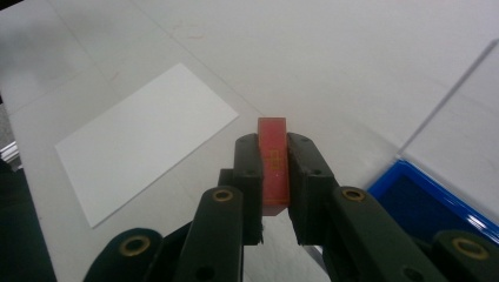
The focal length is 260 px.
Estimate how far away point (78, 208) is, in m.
0.209
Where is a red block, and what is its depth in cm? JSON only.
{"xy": [272, 140], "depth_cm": 9.9}
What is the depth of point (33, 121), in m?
0.269
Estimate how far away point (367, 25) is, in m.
0.271
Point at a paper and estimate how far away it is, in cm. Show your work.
Position in the image: (120, 152)
Opposite edges: (73, 187), (207, 87)
Apparent size = sqrt((207 - 73)**2 + (187 - 87)**2) = 167 px
True size ~ 14.9 cm
Distance from the camera = focal length * true size / apparent size = 260 * 14.9 / 167 = 23.2 cm
